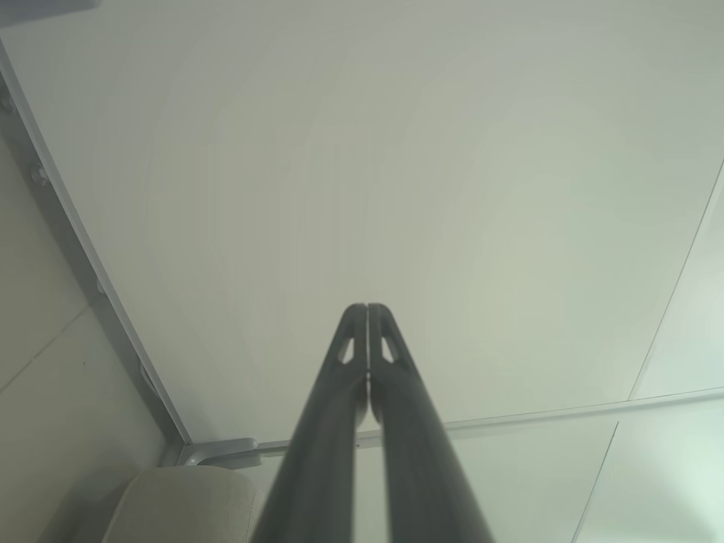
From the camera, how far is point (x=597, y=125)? The depth of point (x=597, y=125) is 61.0 centimetres.
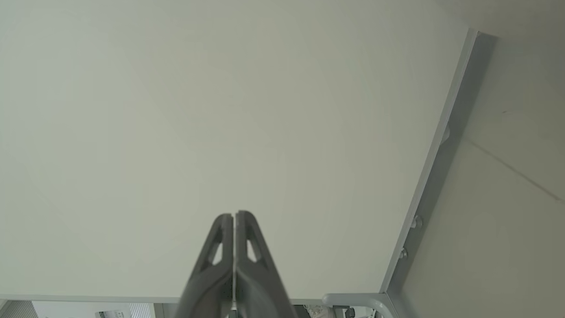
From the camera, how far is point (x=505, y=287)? The depth of point (x=505, y=287) is 63.4 centimetres.
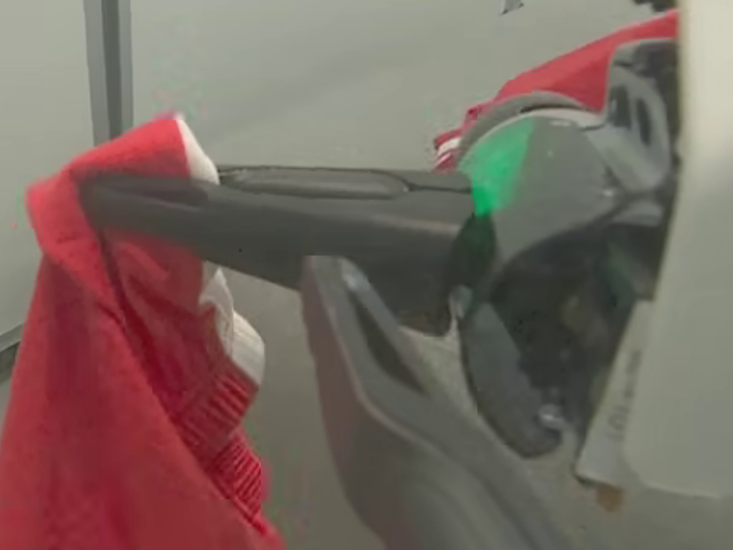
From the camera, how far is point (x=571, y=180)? The depth of point (x=571, y=180) is 15.9 centimetres.
